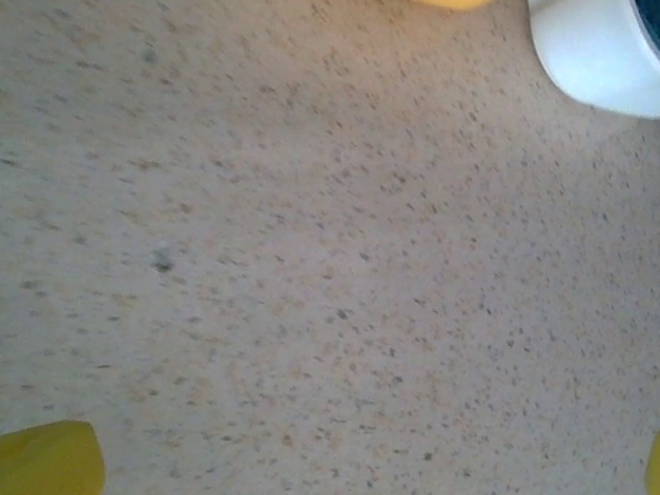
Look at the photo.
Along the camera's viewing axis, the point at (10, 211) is 17cm out.
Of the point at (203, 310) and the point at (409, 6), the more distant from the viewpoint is the point at (409, 6).
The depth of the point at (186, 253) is 20cm.
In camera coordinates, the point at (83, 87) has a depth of 19cm.
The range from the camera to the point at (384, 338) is 23cm.
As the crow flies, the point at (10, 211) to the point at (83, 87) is 5cm.
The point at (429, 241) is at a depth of 25cm.
